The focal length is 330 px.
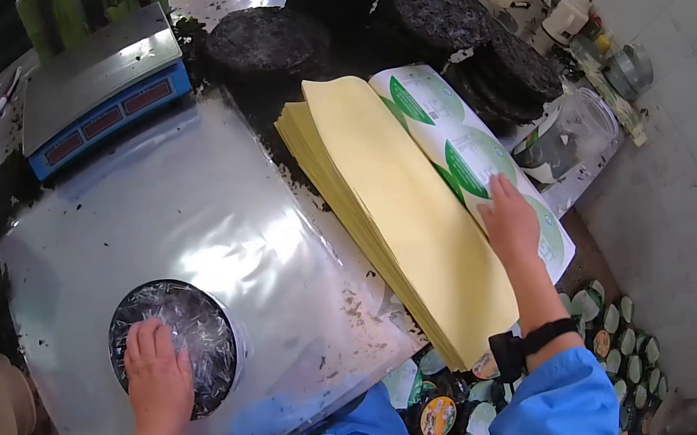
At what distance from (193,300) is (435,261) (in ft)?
1.080

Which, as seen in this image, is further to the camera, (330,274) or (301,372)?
(330,274)

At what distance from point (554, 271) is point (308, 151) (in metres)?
0.458

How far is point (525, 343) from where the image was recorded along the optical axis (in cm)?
34.2

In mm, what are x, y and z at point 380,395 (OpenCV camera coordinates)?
(50, 296, 484)

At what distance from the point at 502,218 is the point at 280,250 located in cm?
31.3

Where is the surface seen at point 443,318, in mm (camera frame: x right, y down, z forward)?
(135, 145, 438)

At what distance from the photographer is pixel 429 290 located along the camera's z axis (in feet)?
1.447

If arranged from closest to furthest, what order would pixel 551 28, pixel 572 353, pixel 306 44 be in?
pixel 572 353, pixel 306 44, pixel 551 28

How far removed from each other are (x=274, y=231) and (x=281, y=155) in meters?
0.132

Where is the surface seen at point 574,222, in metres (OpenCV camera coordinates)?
(1.216, 0.021, 1.460)

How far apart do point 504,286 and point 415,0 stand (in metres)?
0.539

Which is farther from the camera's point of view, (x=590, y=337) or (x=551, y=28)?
(x=590, y=337)

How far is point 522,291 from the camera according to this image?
0.371 meters

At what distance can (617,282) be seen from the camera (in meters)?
1.287

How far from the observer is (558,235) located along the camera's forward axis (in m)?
0.518

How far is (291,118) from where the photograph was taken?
48.0 centimetres

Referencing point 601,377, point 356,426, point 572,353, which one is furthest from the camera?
point 356,426

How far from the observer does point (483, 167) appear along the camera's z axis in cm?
52.5

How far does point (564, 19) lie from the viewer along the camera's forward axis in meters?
0.876

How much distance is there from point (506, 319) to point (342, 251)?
28.1cm

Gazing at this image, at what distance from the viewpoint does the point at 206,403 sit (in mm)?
326

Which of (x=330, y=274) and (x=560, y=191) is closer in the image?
(x=330, y=274)
